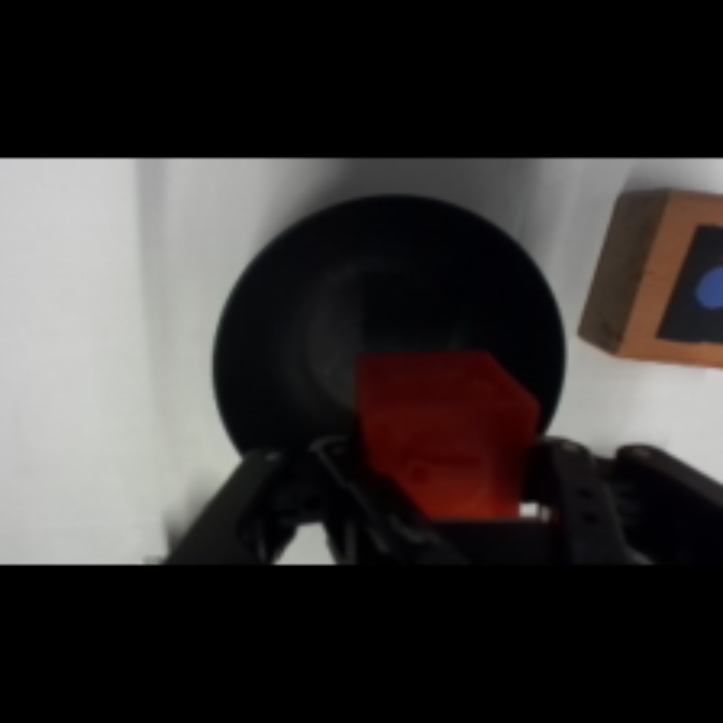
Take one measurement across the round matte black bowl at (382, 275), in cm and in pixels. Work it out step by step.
Actual span ~ 15.9 cm
Opposite edges: (220, 335), (555, 303)
Apparent span = sqrt((555 - 220)**2 + (335 - 303)**2) = 337 px
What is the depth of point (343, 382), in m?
0.253
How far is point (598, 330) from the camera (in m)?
0.235
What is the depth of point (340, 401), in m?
0.256
